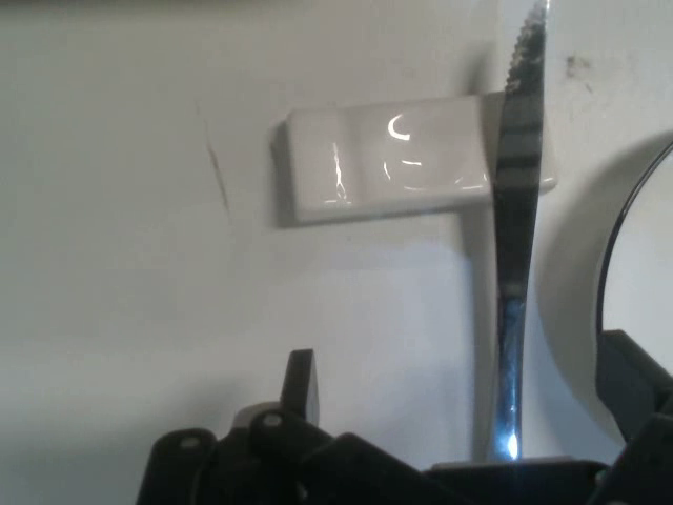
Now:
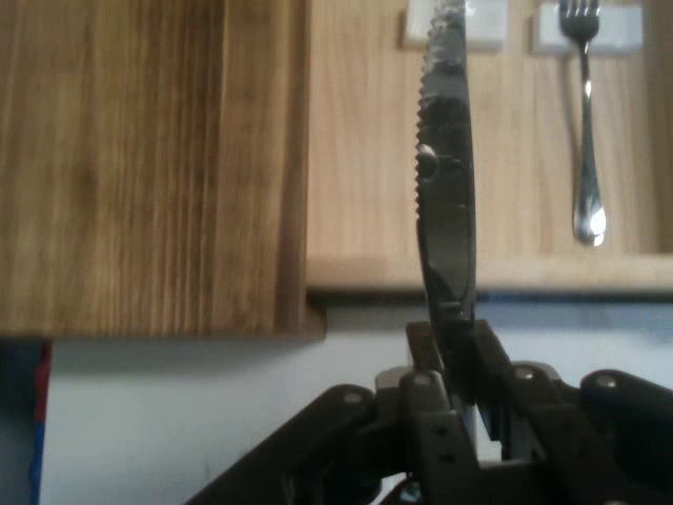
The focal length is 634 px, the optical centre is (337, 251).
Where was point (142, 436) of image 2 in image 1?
[78, 105]
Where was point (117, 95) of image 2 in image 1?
out of view
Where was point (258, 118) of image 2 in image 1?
out of view
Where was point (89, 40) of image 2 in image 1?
out of view
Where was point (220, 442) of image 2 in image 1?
[224, 111]
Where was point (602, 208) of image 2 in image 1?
out of view
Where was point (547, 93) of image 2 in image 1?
out of view
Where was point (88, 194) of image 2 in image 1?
out of view
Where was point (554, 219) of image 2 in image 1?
out of view
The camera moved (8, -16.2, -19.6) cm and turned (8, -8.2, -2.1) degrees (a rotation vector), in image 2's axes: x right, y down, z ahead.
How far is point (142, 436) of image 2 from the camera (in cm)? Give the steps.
Same point in image 1: (78, 105)
Lens distortion: small
Corrected for the turn = (78, 105) rotated by (-8, 8.2, 2.1) degrees = (187, 193)
Disparity in y = 193 - 436 = -243 px
Pixels from centre = 193 - 251 = -58 px
Depth = (focal length * move down - pixels from centre * move ahead) / disparity = (634 * (-16.2) - (-58) * (-19.6)) / (-243) = (-10270.8 - 1136.8) / (-243) = -11407.6 / (-243) = 46.9 cm
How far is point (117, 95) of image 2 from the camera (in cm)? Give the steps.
Same point in image 1: out of view, so can't triangulate
Estimated depth ~ 36.5 cm
